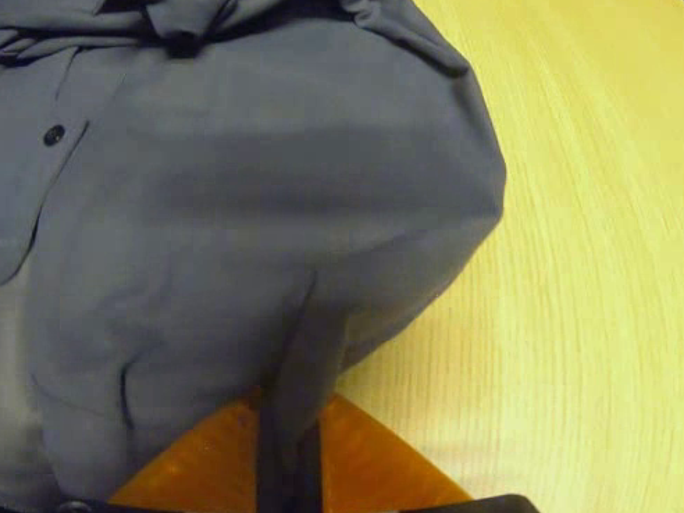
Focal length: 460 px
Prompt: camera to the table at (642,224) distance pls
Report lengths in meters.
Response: I'd say 0.189 meters.

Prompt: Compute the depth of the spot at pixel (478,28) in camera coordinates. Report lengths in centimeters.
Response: Maybe 26.9 centimeters.

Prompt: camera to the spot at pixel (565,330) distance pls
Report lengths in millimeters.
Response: Roughly 162 millimeters from the viewpoint.

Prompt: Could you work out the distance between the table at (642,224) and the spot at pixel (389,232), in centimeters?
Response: approx 13.5 centimeters

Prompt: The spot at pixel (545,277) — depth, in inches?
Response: It's 6.9 inches away.

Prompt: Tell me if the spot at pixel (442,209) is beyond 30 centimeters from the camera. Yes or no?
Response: no

